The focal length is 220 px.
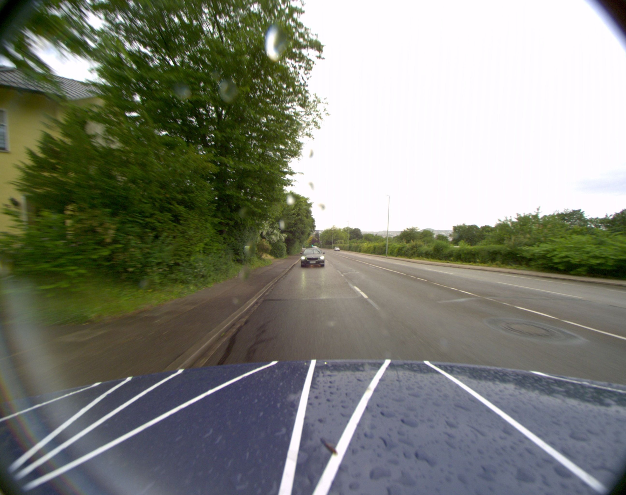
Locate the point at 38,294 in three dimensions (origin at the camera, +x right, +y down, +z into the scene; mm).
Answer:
(-5094, 825, 4065)

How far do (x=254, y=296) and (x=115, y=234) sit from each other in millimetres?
3865

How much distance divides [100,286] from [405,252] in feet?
111

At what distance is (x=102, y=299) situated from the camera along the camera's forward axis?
5031 mm

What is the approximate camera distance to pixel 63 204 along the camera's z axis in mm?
5211

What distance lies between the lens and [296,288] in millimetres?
8779

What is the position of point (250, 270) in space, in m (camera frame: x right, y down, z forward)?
(-3.89, 1.25, 13.29)

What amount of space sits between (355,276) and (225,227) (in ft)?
21.7

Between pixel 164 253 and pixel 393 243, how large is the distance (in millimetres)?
36053

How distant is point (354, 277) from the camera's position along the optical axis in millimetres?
9721

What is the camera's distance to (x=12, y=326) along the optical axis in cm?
379

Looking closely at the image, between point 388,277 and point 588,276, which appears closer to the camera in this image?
point 388,277

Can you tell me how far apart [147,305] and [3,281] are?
2673 mm

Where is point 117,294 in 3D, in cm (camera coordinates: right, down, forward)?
(-484, 110, 540)

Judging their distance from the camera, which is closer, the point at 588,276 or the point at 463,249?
the point at 588,276

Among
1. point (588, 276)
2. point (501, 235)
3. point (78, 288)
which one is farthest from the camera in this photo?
point (501, 235)

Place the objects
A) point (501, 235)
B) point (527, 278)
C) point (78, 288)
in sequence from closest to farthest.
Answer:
point (78, 288) < point (527, 278) < point (501, 235)

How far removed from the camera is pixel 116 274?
544cm

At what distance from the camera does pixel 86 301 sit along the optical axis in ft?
15.4

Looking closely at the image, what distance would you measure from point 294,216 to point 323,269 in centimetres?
1718

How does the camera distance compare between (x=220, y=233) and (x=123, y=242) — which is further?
(x=220, y=233)

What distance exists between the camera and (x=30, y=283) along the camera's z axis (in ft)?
15.1

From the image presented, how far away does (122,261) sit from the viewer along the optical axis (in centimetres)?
534
